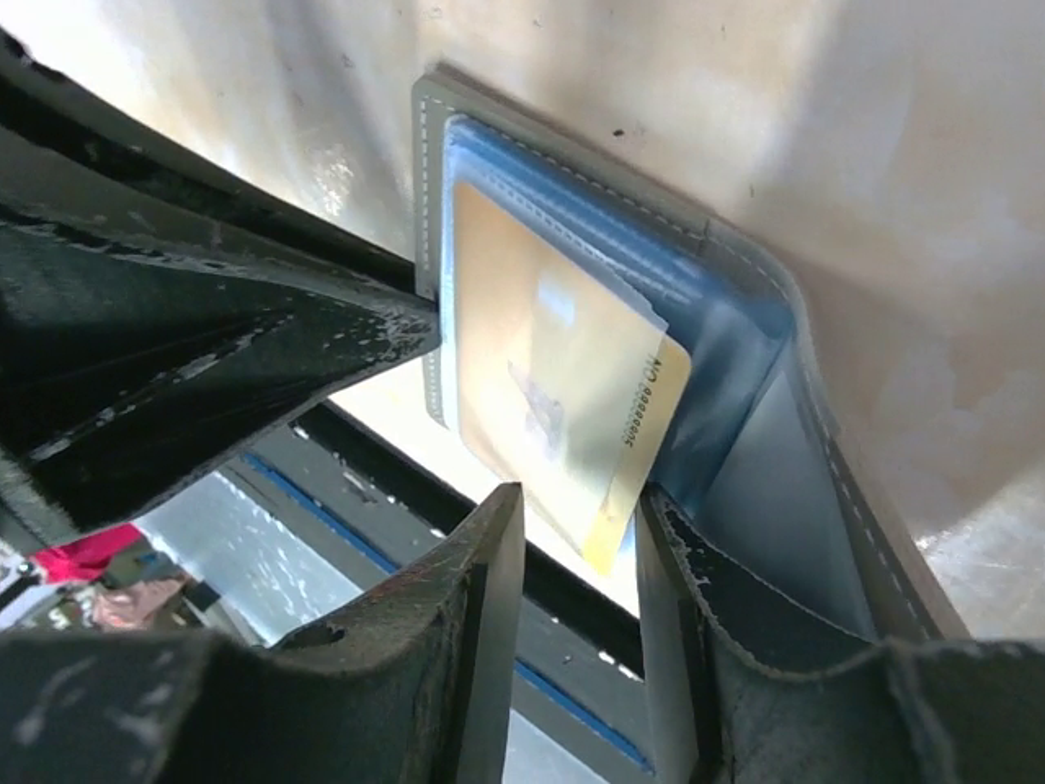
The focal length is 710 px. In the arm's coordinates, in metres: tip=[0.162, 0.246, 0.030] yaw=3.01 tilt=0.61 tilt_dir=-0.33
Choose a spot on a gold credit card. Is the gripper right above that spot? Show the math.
Gold credit card: at (570, 368)
Where the gripper would land: (587, 484)
Error right in the image ~ -0.006 m
Error up in the image ~ 0.029 m
Image right, in the arm's axes = (cos(yaw), sin(yaw)) = (cos(3.01), sin(3.01)) = (-0.991, 0.131)
Image up, in the arm's axes = (-sin(yaw), cos(yaw)) = (-0.131, -0.991)
Move = error right * image right + error up * image up = -0.006 * (-0.991, 0.131) + 0.029 * (-0.131, -0.991) = (0.002, -0.030) m
New position = tip + move = (0.162, 0.246) + (0.002, -0.030) = (0.164, 0.216) m
Distance to move = sqrt(0.002**2 + (-0.030)**2) = 0.030 m
Lined up (within 0.02 m)? 0.030 >= 0.02, so no
